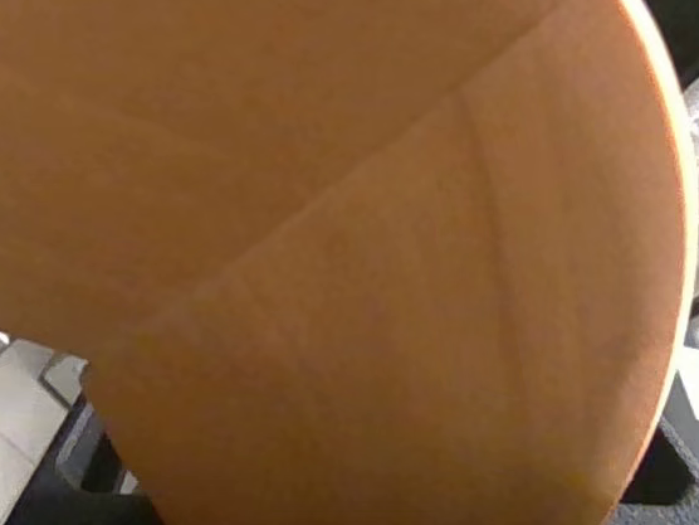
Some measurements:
the spot at pixel x=690, y=8 range from camera (millimeters) = 1104
depth reading for the spot at pixel x=695, y=33 (millimeters) = 1073
the spot at pixel x=22, y=399 z-depth (millimeters) = 1941
straight-line distance the spot at pixel x=22, y=399 to the spot at pixel x=697, y=20 (millimeters) = 1626
